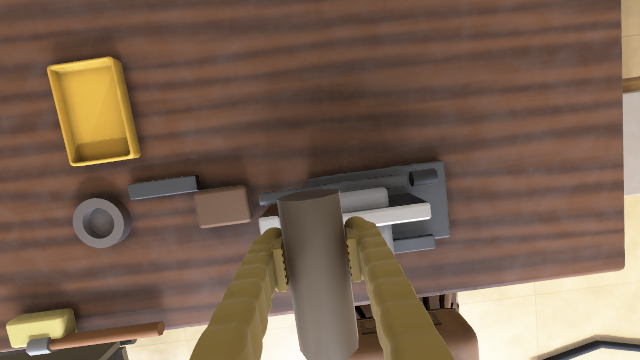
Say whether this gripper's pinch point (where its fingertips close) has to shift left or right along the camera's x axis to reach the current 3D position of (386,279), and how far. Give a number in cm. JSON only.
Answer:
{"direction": "right", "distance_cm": 3.4}

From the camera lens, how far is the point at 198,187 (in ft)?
1.72

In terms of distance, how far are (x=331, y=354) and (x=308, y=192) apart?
0.12 meters

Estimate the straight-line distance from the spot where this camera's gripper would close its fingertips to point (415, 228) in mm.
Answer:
356

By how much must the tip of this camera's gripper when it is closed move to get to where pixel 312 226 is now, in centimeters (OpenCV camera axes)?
(-0.3, -2.4, -4.0)

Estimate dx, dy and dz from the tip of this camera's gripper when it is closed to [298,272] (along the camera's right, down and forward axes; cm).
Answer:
(-1.3, 0.9, -3.2)

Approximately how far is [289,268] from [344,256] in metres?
0.04

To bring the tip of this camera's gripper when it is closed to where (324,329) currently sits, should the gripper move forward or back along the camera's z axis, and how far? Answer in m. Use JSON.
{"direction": "back", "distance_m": 0.033}

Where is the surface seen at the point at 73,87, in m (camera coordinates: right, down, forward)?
(-0.454, -0.170, 0.510)

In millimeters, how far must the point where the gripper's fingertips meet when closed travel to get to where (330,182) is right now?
297

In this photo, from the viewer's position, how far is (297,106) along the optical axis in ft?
1.71

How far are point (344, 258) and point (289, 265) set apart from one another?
0.134 ft

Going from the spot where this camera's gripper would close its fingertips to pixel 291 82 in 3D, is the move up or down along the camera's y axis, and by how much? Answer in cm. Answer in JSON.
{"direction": "up", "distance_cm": 23.7}

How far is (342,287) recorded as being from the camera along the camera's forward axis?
19.8cm

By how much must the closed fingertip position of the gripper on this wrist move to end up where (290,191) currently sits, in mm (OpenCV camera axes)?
(-47, -36, 238)

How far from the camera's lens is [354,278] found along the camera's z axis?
194 millimetres

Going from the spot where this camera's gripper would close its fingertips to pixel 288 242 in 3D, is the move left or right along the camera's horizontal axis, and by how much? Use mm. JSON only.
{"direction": "left", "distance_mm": 20}

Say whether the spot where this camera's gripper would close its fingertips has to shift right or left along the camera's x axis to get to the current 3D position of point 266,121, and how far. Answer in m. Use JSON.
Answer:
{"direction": "left", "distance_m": 0.099}

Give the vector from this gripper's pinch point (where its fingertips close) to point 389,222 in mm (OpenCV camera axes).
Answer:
(109, 10, 199)

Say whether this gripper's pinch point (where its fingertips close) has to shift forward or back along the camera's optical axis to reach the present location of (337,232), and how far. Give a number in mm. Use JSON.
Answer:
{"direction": "back", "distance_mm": 31}
